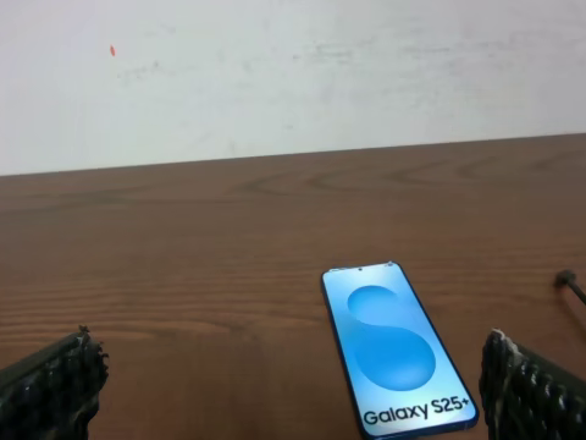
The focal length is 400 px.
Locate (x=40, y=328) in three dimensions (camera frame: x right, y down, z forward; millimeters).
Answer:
(-217, 93, 340)

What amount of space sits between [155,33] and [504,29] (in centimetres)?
47.8

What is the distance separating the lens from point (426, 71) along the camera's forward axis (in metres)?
0.568

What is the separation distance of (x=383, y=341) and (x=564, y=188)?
1.155 feet

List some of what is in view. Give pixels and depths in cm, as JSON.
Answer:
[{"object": "pale wall", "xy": [293, 73], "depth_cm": 56.2}]

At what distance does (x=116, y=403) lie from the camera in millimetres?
274

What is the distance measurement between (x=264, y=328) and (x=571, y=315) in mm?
249

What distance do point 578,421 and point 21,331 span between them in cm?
39.6

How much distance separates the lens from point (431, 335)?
0.298m

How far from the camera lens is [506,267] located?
14.57 inches

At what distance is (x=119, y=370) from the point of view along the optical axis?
11.73 inches

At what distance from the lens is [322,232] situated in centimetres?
43.6

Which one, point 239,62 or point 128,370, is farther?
point 239,62

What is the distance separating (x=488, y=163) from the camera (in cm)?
55.6

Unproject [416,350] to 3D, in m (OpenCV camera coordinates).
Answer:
(0.090, 0.095, 0.288)

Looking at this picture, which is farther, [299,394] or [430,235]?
[430,235]

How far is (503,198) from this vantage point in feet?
1.552

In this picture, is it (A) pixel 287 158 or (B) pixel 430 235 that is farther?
(A) pixel 287 158
